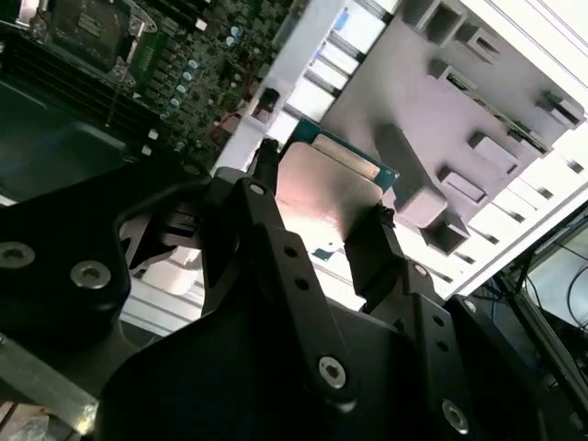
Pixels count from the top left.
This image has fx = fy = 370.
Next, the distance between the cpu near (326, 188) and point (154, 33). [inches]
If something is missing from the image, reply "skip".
10.7
